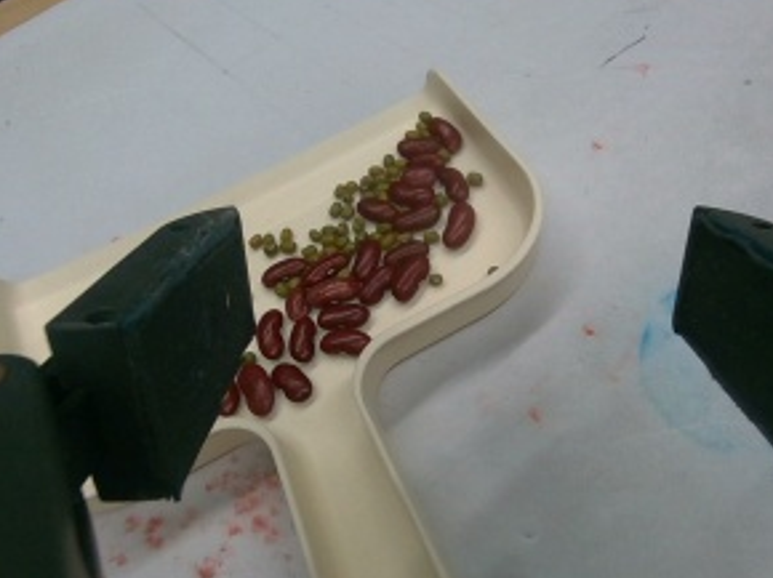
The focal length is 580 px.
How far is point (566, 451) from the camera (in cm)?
14.7
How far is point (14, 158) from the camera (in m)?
0.26
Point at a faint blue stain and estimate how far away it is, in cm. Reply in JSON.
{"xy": [683, 392], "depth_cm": 15.0}
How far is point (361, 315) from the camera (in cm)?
17.7
